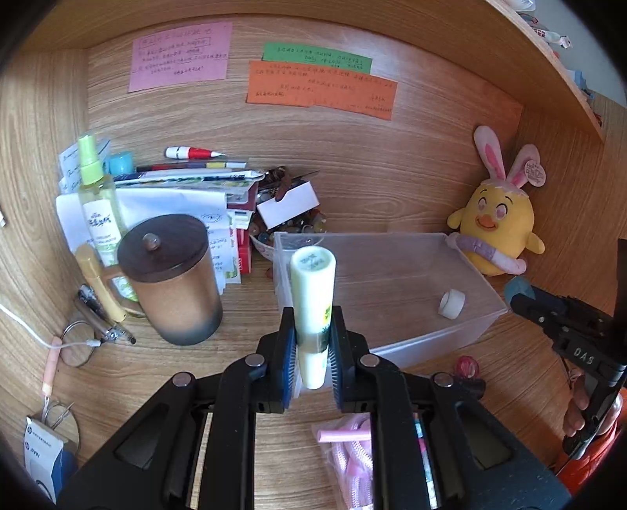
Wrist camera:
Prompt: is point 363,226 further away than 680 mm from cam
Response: No

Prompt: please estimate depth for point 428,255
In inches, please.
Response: Looks like 13.8 in.

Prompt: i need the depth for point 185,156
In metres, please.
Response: Close to 0.271 m.

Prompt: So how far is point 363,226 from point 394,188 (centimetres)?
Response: About 8.9 cm apart.

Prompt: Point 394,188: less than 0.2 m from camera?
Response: No

